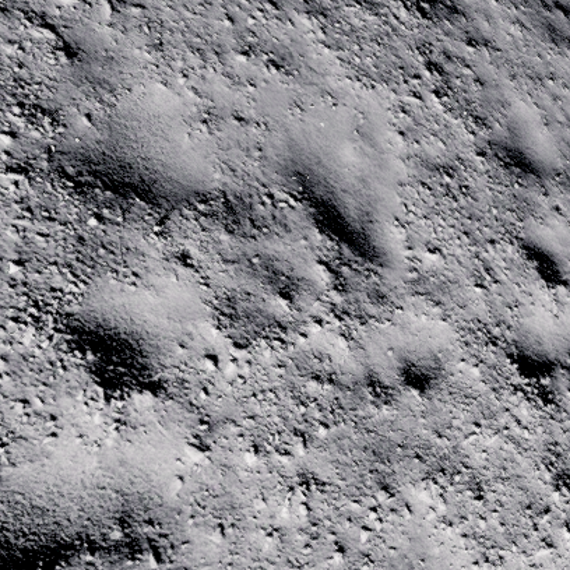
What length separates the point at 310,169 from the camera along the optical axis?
11.9 ft

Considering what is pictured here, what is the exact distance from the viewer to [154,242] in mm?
3048

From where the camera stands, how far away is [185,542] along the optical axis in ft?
9.43

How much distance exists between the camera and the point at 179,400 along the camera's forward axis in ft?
9.75

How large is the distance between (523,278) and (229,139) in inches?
123

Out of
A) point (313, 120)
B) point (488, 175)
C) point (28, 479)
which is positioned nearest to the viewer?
point (28, 479)

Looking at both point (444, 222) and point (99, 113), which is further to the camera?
point (444, 222)

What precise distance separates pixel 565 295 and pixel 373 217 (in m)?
2.35

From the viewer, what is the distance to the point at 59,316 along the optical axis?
277 cm

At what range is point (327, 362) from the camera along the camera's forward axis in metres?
3.42

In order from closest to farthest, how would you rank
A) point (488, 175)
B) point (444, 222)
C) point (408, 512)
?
1. point (408, 512)
2. point (444, 222)
3. point (488, 175)

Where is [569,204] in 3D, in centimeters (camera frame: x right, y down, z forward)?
(323, -93, 487)

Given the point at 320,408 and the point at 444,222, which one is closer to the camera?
the point at 320,408

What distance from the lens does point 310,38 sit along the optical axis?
153 inches

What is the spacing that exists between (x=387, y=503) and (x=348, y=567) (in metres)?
0.48

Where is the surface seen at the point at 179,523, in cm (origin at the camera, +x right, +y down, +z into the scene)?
(-62, 138, 288)

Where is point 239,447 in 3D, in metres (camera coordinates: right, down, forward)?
(-0.29, 1.03, 3.08)

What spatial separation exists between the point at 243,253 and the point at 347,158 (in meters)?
1.31

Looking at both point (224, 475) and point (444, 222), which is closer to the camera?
point (224, 475)

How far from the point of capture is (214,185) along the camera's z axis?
3.28 metres

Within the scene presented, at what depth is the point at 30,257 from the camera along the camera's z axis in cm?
274

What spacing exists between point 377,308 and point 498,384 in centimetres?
136

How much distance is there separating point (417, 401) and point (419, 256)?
1206 mm
